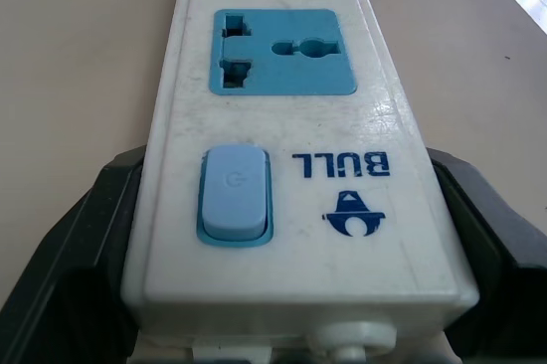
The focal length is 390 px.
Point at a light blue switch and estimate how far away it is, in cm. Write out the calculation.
Position in the image: (235, 196)
Opposite edges: (201, 191), (267, 193)
Size in pixels = √((267 − 201)² + (193 − 191)²) = 66 px
Physical size ≈ 1.1 cm
Distance from the camera = focal length × physical size / size in pixels = 390 × 1.1 / 66 = 6.5 cm
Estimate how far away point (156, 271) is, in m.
0.060
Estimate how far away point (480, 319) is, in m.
0.061
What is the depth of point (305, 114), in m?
0.081
